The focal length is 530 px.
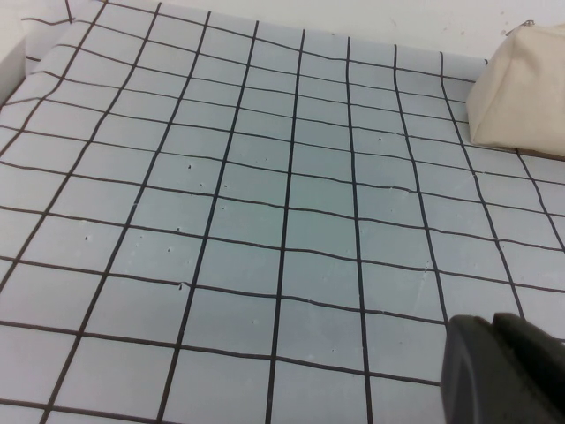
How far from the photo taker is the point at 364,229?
0.398 meters

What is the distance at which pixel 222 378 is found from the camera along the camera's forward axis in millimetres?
293

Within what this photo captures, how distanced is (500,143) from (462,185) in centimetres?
7.8

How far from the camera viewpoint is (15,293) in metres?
0.315

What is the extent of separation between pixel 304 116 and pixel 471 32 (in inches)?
9.61

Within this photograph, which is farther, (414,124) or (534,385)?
(414,124)

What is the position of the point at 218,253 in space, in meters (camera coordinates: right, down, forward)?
(-0.041, 0.024, 0.360)

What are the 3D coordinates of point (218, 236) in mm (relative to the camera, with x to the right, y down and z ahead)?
(-42, 12, 371)

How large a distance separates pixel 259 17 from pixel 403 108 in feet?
0.668

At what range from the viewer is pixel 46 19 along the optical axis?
1.920ft

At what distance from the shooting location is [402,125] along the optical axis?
20.15 inches

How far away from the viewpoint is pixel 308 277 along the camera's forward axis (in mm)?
355

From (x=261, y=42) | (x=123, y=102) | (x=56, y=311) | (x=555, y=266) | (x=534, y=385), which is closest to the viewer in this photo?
(x=534, y=385)

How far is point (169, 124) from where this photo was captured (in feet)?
1.512

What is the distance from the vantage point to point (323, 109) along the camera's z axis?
514mm

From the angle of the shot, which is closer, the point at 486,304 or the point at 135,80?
the point at 486,304

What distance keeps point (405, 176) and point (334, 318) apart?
17.2 cm

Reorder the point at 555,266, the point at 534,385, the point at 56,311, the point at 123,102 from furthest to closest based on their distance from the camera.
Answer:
the point at 123,102 > the point at 555,266 > the point at 56,311 > the point at 534,385

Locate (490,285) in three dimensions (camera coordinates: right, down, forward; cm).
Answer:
(14.7, 4.7, 37.5)

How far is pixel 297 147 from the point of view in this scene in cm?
46.3

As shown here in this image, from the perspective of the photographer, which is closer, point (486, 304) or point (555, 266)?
point (486, 304)

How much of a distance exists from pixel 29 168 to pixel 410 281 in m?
0.287

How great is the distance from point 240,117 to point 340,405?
0.929 ft
